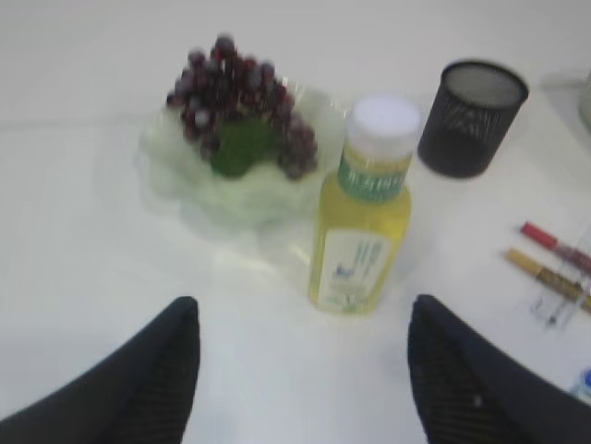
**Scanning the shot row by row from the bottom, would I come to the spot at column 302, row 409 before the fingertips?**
yes

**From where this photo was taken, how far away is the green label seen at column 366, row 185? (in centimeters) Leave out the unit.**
26.4

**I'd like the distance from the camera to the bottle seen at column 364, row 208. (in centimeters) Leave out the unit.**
27.6

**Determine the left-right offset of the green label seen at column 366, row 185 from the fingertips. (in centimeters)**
right by 3.8

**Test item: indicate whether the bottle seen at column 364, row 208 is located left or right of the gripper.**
right

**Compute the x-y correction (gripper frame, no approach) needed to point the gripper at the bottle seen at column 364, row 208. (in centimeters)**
right by 3.8, then down by 2.7

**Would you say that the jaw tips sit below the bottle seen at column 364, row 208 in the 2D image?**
yes

